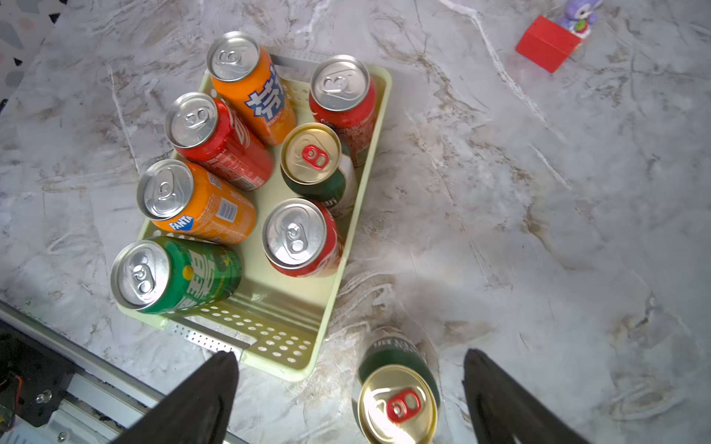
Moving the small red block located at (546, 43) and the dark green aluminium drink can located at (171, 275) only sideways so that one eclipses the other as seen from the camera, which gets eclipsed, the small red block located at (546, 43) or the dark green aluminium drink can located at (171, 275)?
the small red block
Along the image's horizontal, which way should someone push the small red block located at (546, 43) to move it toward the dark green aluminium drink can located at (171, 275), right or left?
left
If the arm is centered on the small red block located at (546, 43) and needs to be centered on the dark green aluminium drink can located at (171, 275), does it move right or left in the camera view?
left
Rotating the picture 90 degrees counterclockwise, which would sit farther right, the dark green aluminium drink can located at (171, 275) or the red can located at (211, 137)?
the dark green aluminium drink can
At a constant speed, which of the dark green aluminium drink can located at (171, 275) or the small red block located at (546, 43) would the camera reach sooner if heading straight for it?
the dark green aluminium drink can
